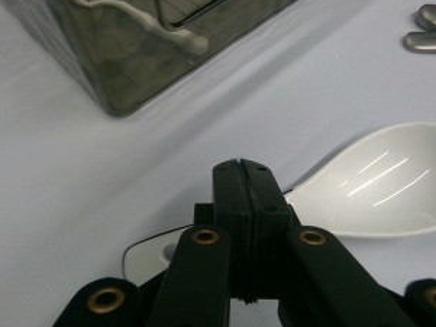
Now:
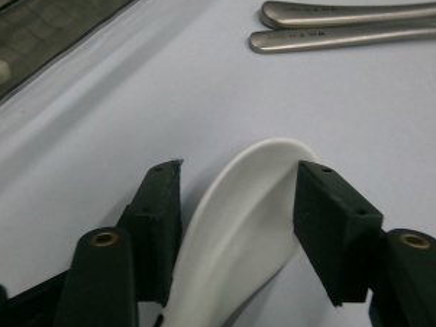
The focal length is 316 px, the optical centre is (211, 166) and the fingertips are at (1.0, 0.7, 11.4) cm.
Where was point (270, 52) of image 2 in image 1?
[424, 52]
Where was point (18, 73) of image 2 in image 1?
[208, 48]
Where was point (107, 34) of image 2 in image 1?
[276, 23]
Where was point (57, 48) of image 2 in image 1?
[237, 32]
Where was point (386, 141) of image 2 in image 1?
out of view
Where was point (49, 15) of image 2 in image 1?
[241, 4]
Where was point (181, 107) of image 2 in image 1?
[338, 90]
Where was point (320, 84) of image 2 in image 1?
out of view
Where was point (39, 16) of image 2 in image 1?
[235, 4]
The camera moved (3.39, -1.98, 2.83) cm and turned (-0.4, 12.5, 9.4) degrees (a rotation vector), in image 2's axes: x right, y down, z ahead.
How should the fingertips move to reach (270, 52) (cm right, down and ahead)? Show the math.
In image 1: (424, 52)
Lens distortion: small
Corrected for the turn = (424, 52) rotated by (0.4, -12.5, -9.4) degrees = (318, 37)
Parallax in x = 318 - 270 = 48 px
Pixels from centre = 318 - 211 = 107 px
Depth = (focal length * move right - pixels from centre * move ahead) / parallax = (316 * 3.39 - 107 * 2.83) / 48 = (1071.24 - 302.81) / 48 = 768.43 / 48 = 16.0 cm
Right of the camera = (x - centre x) * depth / focal length = (270 - 211) * 16.0 / 316 = 3.0 cm
Down from the camera = (y - centre y) * depth / focal length = (52 - 166) * 16.0 / 316 = -5.8 cm
From the fingertips = (right, down, depth) - fingertips = (3.0, -5.8, 16.0) - (1.0, 0.7, 11.4) = (2.0, -6.5, 4.6) cm
Between the fingers? no
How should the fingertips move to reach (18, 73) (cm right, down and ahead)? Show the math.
In image 1: (208, 48)
Lens distortion: small
Corrected for the turn = (208, 48) rotated by (0.4, -12.5, -9.4) degrees = (118, 49)
Parallax in x = 118 - 18 = 100 px
Pixels from centre = 118 - 211 = -93 px
Depth = (focal length * move right - pixels from centre * move ahead) / parallax = (316 * 3.39 - (-93) * 2.83) / 100 = (1071.24 - (-263.19)) / 100 = 1334.43 / 100 = 13.3 cm
Right of the camera = (x - centre x) * depth / focal length = (18 - 211) * 13.3 / 316 = -8.1 cm
Down from the camera = (y - centre y) * depth / focal length = (73 - 166) * 13.3 / 316 = -3.9 cm
From the fingertips = (right, down, depth) - fingertips = (-8.1, -3.9, 13.3) - (1.0, 0.7, 11.4) = (-9.1, -4.6, 1.9) cm
Between the fingers? no
